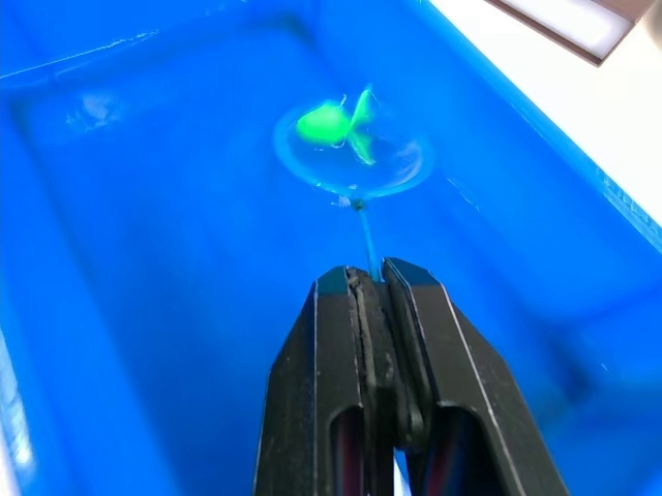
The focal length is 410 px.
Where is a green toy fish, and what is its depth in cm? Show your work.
Position in the image: (327, 126)
Opposite edges: (297, 129), (357, 125)
Span in pixels = sqrt((357 - 297)^2 + (129 - 125)^2) = 60 px
True span ≈ 2.8 cm
Distance = focal length * true span / span in pixels = 410 * 2.8 / 60 = 19.1 cm
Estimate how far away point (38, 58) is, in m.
0.19
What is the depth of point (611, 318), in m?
0.15
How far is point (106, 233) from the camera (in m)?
0.17
